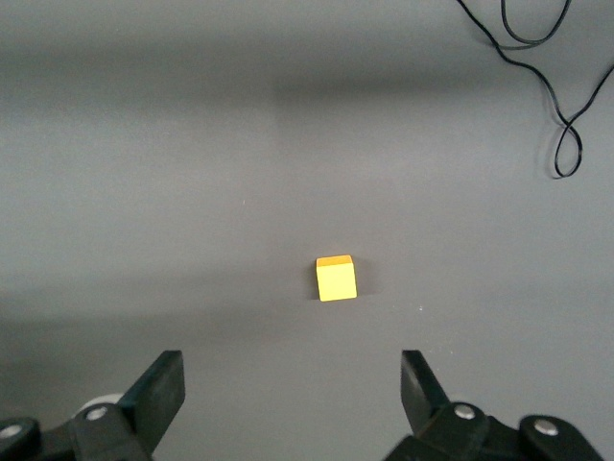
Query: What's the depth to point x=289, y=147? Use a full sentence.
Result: Point x=289, y=147 is at a depth of 526 mm.
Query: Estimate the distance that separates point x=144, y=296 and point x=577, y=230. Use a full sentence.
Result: Point x=144, y=296 and point x=577, y=230 sit about 654 mm from each other.
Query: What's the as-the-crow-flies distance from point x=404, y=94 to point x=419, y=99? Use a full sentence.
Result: Point x=419, y=99 lies at a distance from point x=404, y=94 of about 22 mm.
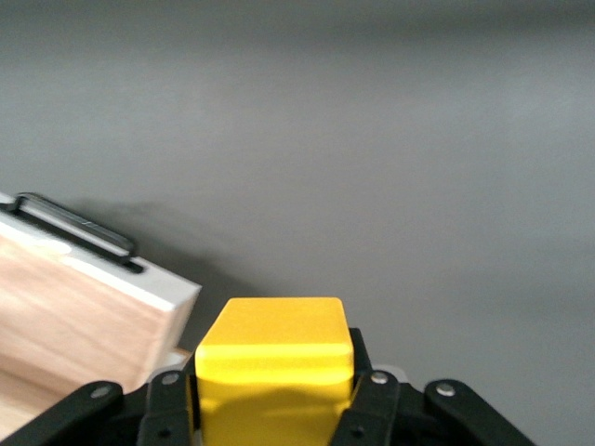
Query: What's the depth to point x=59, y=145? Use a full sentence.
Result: Point x=59, y=145 is at a depth of 557 mm.
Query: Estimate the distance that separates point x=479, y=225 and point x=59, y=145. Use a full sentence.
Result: Point x=479, y=225 and point x=59, y=145 sit about 646 mm from each other.
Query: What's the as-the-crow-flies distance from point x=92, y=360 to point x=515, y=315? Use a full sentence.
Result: Point x=515, y=315 lies at a distance from point x=92, y=360 of about 610 mm.
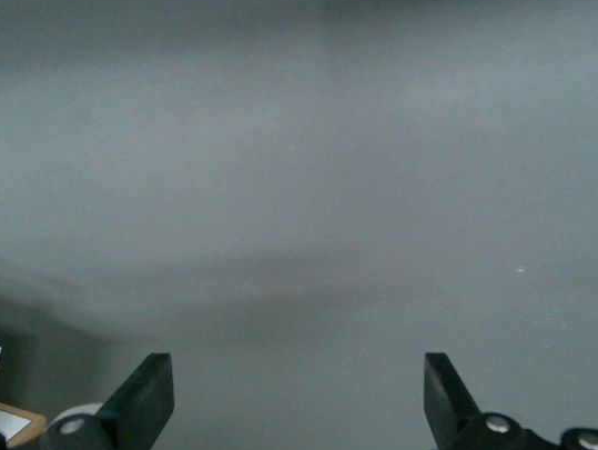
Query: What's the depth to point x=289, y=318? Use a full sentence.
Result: Point x=289, y=318 is at a depth of 559 mm.
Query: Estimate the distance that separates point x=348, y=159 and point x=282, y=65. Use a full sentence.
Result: Point x=348, y=159 and point x=282, y=65 sit about 133 mm from each other.
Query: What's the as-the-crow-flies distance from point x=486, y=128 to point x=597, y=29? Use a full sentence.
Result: Point x=597, y=29 lies at a distance from point x=486, y=128 of about 147 mm.
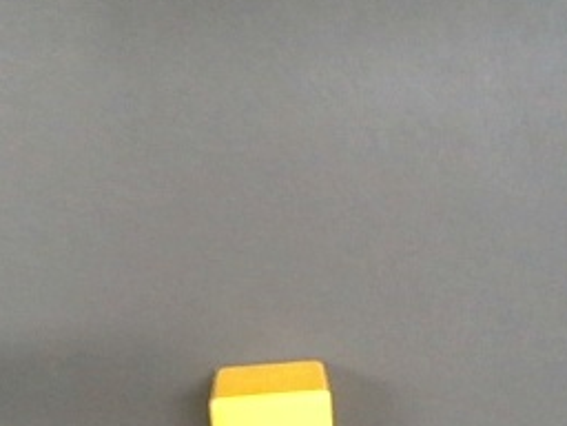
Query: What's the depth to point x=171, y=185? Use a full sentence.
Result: Point x=171, y=185 is at a depth of 394 mm.
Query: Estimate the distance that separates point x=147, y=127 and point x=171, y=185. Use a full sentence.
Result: Point x=147, y=127 and point x=171, y=185 sit about 28 mm from each other.
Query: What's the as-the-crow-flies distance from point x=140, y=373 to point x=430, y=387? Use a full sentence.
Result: Point x=430, y=387 lies at a distance from point x=140, y=373 of about 139 mm.
